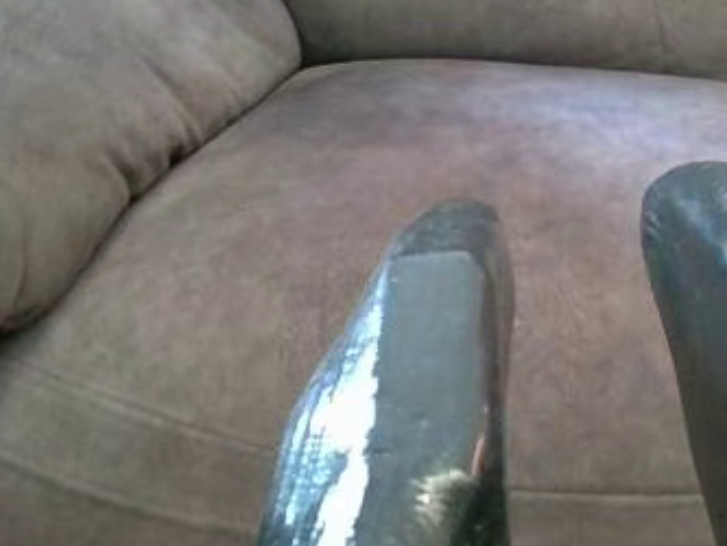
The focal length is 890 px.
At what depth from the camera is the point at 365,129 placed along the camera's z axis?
1.834ft

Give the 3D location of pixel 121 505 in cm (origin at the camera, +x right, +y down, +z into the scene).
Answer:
(-10.5, 10.2, 40.5)

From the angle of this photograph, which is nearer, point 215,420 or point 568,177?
point 215,420

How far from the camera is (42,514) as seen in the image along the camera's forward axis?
0.413 metres

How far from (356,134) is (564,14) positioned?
309 millimetres

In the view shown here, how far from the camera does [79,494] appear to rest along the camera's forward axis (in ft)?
1.334

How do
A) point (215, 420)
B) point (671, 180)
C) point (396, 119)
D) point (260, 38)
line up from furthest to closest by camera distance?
point (260, 38) > point (396, 119) > point (215, 420) > point (671, 180)

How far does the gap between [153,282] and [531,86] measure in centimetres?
34.0

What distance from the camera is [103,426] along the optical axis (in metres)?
0.405

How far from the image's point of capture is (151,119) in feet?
1.710

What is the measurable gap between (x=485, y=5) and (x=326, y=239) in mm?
403

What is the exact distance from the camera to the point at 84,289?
1.439 ft

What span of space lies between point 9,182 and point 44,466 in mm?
126

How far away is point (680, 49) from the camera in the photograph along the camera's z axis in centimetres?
75.9

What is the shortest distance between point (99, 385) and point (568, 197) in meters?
0.251

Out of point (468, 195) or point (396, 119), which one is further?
point (396, 119)

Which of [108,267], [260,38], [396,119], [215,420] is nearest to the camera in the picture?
[215,420]

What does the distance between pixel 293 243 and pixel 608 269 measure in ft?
0.519

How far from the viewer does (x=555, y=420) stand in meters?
0.380

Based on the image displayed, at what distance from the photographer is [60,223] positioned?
1.389ft

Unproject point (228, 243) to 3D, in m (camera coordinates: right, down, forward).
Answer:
(-0.067, -0.016, 0.455)

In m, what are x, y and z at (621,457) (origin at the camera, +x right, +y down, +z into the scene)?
(0.113, 0.081, 0.373)

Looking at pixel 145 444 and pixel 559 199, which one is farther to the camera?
pixel 559 199
